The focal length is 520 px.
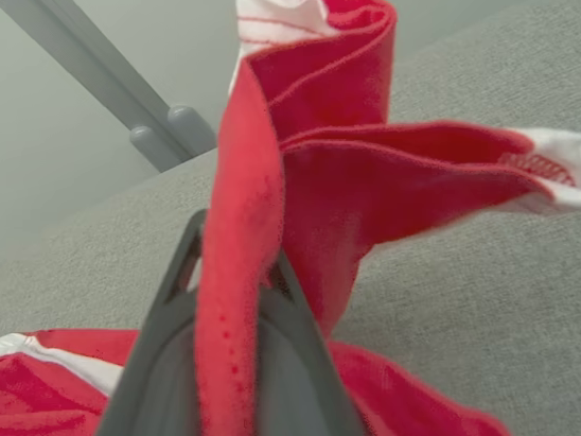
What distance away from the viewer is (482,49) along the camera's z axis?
0.338m

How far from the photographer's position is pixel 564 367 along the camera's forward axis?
215 millimetres

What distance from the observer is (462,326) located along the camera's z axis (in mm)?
239

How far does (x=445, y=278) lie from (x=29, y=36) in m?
0.566

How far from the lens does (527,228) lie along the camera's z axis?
0.252 m

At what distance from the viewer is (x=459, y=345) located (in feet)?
0.769

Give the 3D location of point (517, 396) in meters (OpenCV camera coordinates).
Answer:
(0.084, 0.066, 0.215)

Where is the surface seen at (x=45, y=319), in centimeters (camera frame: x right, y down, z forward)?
(-18.3, 7.7, 37.6)

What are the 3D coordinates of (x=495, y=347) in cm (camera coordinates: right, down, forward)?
(8.1, 5.1, 22.8)

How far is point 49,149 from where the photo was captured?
724 mm

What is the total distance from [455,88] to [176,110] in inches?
17.78

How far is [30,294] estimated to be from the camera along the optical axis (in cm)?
40.9

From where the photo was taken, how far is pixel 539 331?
225 millimetres

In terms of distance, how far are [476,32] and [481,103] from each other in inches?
2.79

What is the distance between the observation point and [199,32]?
60.8 centimetres

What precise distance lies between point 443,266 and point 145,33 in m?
0.486
